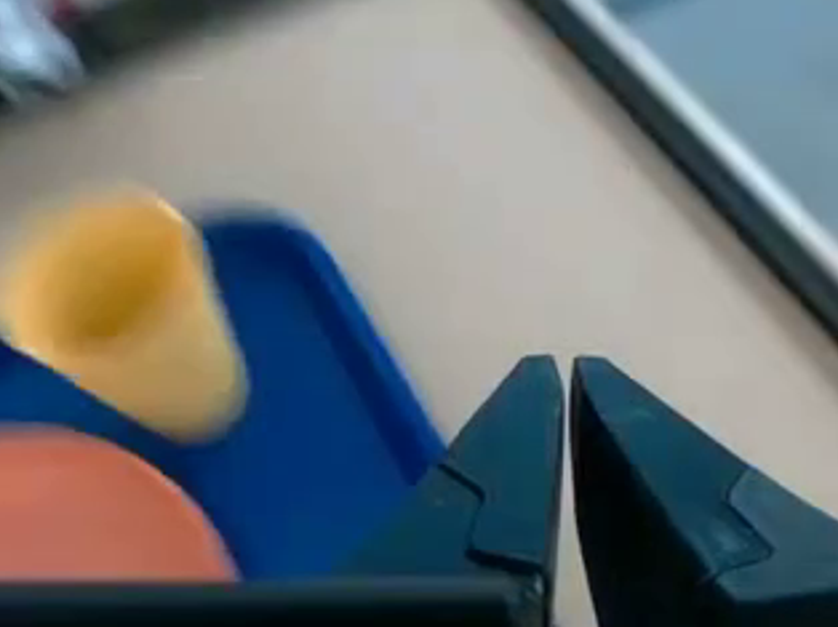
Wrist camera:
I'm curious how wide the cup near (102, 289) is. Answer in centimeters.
11.5 cm

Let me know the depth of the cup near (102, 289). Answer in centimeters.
39.4 cm

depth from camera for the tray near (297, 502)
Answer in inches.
16.5 in

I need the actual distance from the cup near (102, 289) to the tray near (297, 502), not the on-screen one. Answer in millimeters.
136 mm

